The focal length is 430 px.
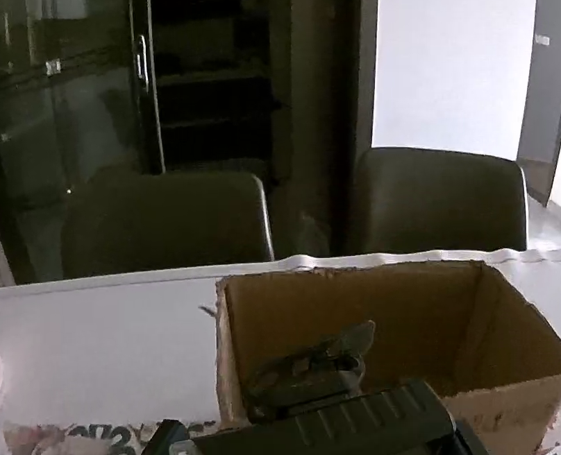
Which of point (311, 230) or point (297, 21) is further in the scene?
point (311, 230)

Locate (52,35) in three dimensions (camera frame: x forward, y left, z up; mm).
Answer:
(1255, 802, 720)

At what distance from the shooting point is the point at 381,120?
1378 mm

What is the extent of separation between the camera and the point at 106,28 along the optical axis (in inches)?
50.02

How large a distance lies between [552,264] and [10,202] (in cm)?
179.3

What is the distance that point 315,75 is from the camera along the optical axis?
1523mm

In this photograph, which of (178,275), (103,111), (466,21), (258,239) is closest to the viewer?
(178,275)

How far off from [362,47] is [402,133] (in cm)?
33.1

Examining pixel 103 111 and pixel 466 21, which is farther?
pixel 103 111

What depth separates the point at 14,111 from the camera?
4.423 ft

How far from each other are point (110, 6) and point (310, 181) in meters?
1.030

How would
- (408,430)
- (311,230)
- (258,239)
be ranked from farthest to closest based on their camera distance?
(311,230) > (258,239) > (408,430)

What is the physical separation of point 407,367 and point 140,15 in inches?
53.52

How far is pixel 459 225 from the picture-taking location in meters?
0.807

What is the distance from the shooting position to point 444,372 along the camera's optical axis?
380 millimetres

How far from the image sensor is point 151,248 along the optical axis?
669 mm

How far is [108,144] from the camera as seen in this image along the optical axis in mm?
1456

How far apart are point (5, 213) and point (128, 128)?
25.31 inches

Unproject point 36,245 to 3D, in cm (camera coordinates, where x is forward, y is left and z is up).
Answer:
(159.6, 102.8, -2.9)

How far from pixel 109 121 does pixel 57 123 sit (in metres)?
0.207

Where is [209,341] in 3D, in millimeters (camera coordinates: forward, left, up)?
(482, 84, -131)

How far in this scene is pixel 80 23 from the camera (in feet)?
4.104

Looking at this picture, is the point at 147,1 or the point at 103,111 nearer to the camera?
the point at 147,1
